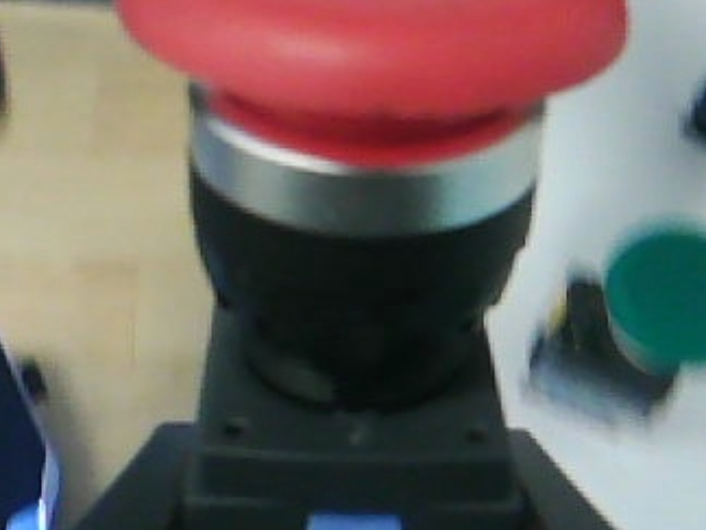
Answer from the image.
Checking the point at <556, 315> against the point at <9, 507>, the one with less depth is the point at <556, 315>.
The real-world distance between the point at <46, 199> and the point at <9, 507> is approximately 38.1cm.
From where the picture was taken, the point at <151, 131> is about 119.9cm away.
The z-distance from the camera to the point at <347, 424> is 9.5cm.
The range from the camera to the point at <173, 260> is 114.7cm.
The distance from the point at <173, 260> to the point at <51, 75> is 26.2cm.
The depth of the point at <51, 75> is 120.5cm.
